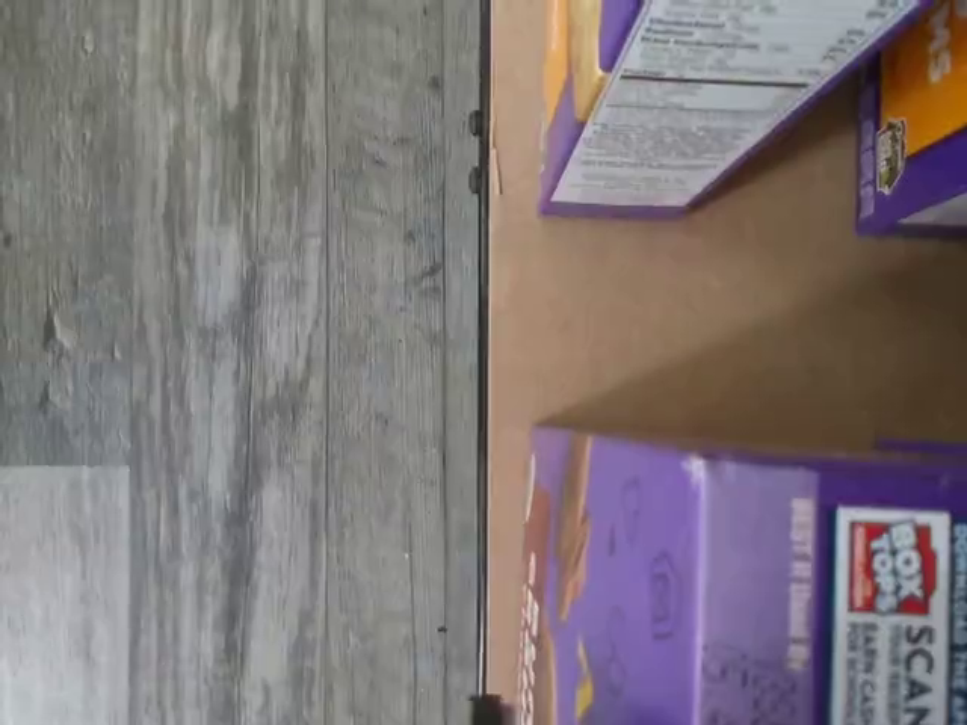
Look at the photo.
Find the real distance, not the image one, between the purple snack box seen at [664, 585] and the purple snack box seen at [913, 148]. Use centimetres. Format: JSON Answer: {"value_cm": 20.5}
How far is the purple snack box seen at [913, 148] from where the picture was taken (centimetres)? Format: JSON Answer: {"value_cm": 26.5}
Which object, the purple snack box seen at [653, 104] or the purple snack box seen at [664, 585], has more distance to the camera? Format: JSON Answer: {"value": "purple snack box seen at [653, 104]"}
